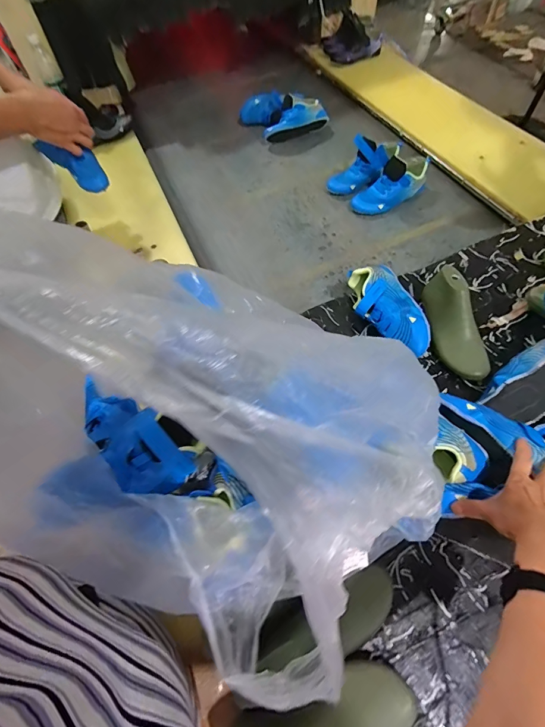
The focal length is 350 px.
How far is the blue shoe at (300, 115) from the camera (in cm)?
108.2
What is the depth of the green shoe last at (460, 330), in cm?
62.6
